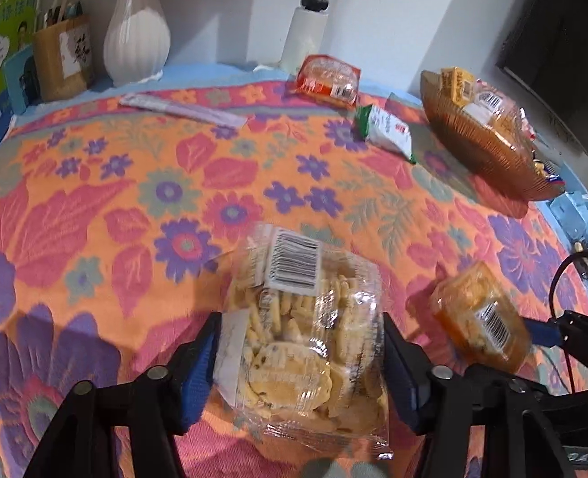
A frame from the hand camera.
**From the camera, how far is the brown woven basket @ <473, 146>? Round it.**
24 cm

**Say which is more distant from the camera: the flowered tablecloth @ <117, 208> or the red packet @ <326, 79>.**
The red packet

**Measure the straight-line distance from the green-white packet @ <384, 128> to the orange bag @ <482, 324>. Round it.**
21 cm

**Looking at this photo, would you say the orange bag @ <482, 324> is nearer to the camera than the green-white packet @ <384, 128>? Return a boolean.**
True

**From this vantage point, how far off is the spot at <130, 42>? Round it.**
22 cm

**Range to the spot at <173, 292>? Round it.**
13 cm

